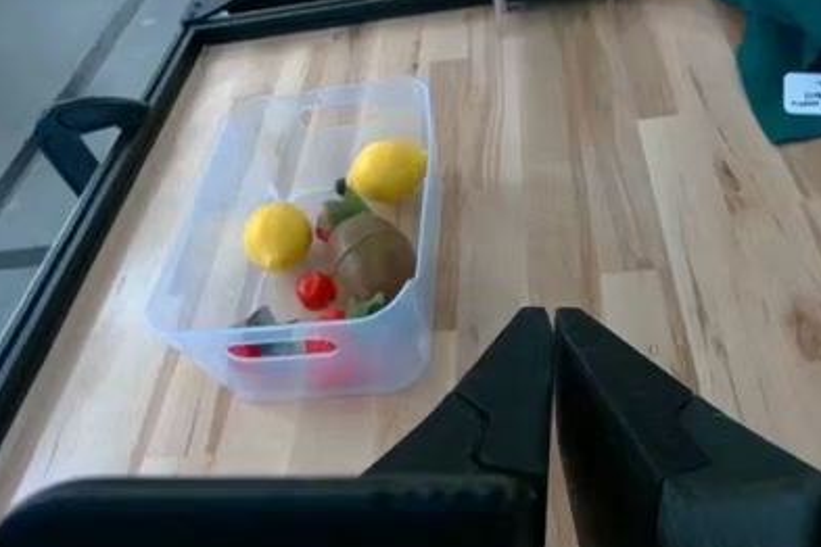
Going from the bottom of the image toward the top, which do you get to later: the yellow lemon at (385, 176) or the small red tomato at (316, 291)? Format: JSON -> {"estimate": "the yellow lemon"}
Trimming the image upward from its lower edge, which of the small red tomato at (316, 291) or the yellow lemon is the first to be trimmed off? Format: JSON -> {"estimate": "the small red tomato"}
